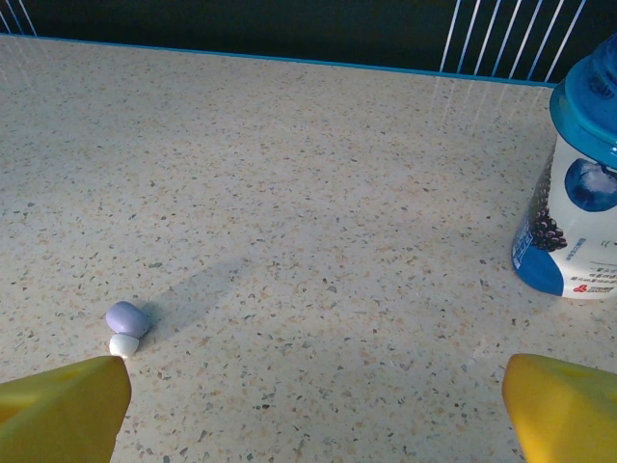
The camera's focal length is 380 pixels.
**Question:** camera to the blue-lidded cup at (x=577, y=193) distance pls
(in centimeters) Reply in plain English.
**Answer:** The camera is separated from the blue-lidded cup at (x=577, y=193) by 15.5 cm.

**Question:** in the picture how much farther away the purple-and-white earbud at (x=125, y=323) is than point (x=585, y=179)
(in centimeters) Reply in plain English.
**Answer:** Measured from the camera, the purple-and-white earbud at (x=125, y=323) sits behind point (x=585, y=179) by 2.7 cm.

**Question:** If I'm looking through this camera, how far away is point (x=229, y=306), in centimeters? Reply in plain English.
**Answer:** Measured from the camera, point (x=229, y=306) is 19.7 cm away.

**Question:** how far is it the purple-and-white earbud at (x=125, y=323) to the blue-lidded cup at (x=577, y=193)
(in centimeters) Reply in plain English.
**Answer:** The direct distance between the purple-and-white earbud at (x=125, y=323) and the blue-lidded cup at (x=577, y=193) works out to 20.7 cm.

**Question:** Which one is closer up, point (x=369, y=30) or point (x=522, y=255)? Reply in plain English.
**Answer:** The nearer to the camera, of point (x=369, y=30) and point (x=522, y=255), is point (x=522, y=255).

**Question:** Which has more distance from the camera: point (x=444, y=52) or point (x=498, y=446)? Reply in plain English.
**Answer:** Of point (x=498, y=446) and point (x=444, y=52), the camera is farther from point (x=444, y=52).

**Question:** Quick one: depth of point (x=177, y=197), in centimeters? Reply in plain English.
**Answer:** The depth of point (x=177, y=197) is 25.4 cm.

